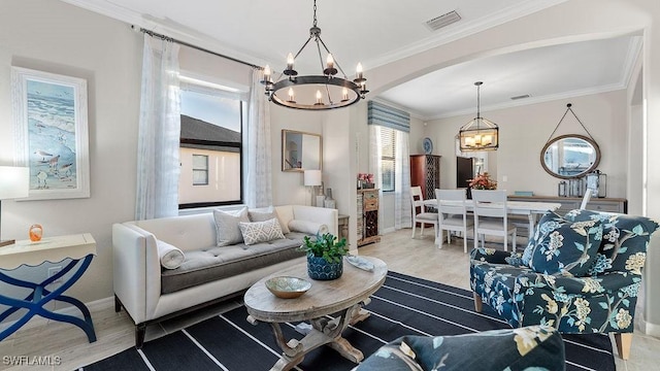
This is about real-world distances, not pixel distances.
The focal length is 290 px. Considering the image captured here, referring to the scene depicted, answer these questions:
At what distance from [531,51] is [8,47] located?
5.29 m

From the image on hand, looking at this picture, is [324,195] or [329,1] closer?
[329,1]

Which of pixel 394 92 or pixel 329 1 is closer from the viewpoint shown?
pixel 329 1

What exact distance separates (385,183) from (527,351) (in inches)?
232

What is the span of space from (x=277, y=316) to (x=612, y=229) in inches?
90.2

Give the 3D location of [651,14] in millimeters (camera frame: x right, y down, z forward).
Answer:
(2501, -1329, 2271)

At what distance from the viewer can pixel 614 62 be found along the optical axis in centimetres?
404

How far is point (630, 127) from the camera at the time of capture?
4.29m

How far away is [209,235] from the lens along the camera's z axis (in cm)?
316

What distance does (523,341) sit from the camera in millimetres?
557

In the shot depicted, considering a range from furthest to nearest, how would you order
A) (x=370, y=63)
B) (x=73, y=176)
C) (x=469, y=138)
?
(x=469, y=138), (x=370, y=63), (x=73, y=176)

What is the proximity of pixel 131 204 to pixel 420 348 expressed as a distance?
3160mm

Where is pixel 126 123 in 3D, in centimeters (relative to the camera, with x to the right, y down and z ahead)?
(-200, -61, 286)

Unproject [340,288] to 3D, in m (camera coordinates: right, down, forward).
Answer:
(0.07, 0.68, 1.94)

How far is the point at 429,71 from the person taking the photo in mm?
3645

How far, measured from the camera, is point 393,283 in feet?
10.7

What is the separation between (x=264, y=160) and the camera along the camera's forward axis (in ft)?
12.9

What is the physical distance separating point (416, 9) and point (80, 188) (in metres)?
3.50

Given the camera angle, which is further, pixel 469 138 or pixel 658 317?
pixel 469 138

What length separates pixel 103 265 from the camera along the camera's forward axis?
275cm

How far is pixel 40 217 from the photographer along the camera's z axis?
96.1 inches

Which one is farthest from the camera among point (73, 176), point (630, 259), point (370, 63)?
point (370, 63)

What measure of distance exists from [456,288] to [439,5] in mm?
2841
